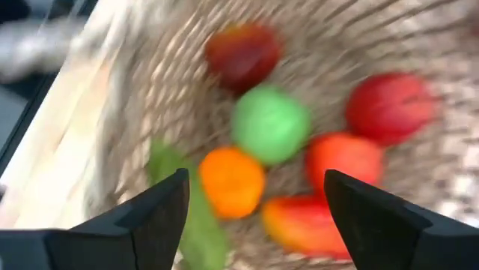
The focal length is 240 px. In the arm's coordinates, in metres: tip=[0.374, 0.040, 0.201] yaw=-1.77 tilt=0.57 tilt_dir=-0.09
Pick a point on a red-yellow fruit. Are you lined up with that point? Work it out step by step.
Red-yellow fruit: at (300, 226)
Where the gripper would land: (257, 183)
Offset right in the picture ≈ 0.042 m
Offset up in the picture ≈ -0.042 m
Picture right, in the arm's axes = (cos(yaw), sin(yaw)) = (cos(-1.77), sin(-1.77)) = (-0.198, -0.980)
Picture up, in the arm's axes = (-sin(yaw), cos(yaw)) = (0.980, -0.198)
Move = offset right * picture right + offset up * picture up = 0.042 * (-0.198, -0.980) + (-0.042) * (0.980, -0.198) = (-0.049, -0.033) m
Goal = tip + move = (0.374, 0.040) + (-0.049, -0.033) = (0.325, 0.007) m
Length of the move = sqrt((-0.049)^2 + (-0.033)^2) = 0.059 m
Lined up (within 0.02 m)? 0.059 >= 0.02, so no
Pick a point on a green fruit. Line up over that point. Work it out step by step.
Green fruit: at (272, 118)
Where the gripper would land: (257, 183)
Offset right in the picture ≈ 0.015 m
Offset up in the picture ≈ 0.059 m
Picture right, in the arm's axes = (cos(yaw), sin(yaw)) = (cos(-1.77), sin(-1.77)) = (-0.198, -0.980)
Picture up, in the arm's axes = (-sin(yaw), cos(yaw)) = (0.980, -0.198)
Move = offset right * picture right + offset up * picture up = 0.015 * (-0.198, -0.980) + 0.059 * (0.980, -0.198) = (0.055, -0.026) m
Goal = tip + move = (0.374, 0.040) + (0.055, -0.026) = (0.429, 0.014) m
Length of the move = sqrt(0.055^2 + (-0.026)^2) = 0.061 m
Lined up before moving (within 0.02 m)? 0.061 >= 0.02, so no
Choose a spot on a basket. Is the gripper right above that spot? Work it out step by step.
Basket: at (353, 38)
Where the gripper would land: (257, 183)
Offset right in the picture ≈ 0.125 m
Offset up in the picture ≈ 0.180 m
Picture right, in the arm's axes = (cos(yaw), sin(yaw)) = (cos(-1.77), sin(-1.77)) = (-0.198, -0.980)
Picture up, in the arm's axes = (-sin(yaw), cos(yaw)) = (0.980, -0.198)
Move = offset right * picture right + offset up * picture up = 0.125 * (-0.198, -0.980) + 0.180 * (0.980, -0.198) = (0.152, -0.158) m
Goal = tip + move = (0.374, 0.040) + (0.152, -0.158) = (0.526, -0.118) m
Length of the move = sqrt(0.152^2 + (-0.158)^2) = 0.219 m
Lined up (within 0.02 m)? 0.219 >= 0.02, so no
